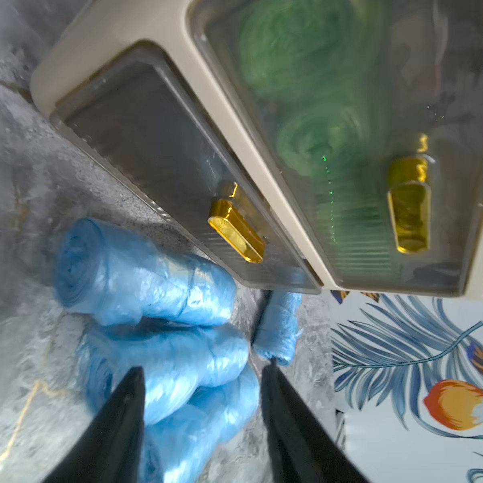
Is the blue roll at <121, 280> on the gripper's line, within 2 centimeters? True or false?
False
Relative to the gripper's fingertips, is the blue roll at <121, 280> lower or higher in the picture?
Higher
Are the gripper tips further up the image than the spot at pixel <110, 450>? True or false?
True
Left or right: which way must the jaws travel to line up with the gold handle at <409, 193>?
Right
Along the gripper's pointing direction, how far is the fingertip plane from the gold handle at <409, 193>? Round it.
3 centimeters
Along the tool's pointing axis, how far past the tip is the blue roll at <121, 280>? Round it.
3 centimeters
